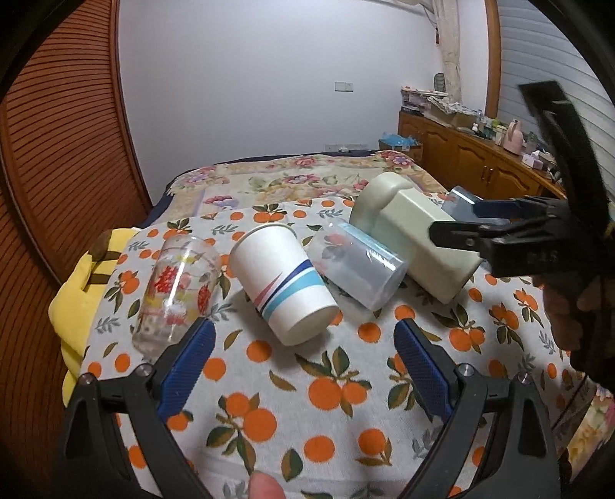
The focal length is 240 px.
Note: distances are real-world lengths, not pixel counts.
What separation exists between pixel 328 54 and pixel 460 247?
215.0 cm

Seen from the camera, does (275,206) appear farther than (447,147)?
No

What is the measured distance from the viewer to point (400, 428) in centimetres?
12.8

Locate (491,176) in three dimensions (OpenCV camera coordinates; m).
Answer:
(1.184, -0.505, 1.103)

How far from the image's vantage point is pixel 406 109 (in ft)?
5.903

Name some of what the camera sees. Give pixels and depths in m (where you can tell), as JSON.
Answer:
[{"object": "large cream cup", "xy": [415, 246], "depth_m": 0.198}, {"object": "cluttered wooden cabinet", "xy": [481, 161], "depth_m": 1.151}, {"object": "orange-print cloth", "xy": [308, 403], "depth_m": 0.149}, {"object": "printed glass", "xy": [175, 292]}, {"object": "yellow cloth", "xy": [77, 284]}, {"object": "clear plastic cup", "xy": [358, 265]}]

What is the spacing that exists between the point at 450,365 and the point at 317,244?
0.162m

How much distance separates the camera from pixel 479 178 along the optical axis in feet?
3.959

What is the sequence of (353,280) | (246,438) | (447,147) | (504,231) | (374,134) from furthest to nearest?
(374,134)
(447,147)
(353,280)
(246,438)
(504,231)

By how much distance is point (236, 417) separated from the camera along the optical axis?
0.137 metres

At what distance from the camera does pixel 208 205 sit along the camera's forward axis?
849 mm

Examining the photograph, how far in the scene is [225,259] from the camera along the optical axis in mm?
265

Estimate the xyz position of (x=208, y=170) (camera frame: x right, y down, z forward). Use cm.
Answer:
(-53.4, -46.4, 115.3)

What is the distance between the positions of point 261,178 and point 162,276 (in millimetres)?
1010

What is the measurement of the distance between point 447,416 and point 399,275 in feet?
0.503

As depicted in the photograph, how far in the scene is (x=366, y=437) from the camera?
12.6 centimetres

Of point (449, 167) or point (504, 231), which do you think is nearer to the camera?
point (504, 231)

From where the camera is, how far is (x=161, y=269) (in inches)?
6.63
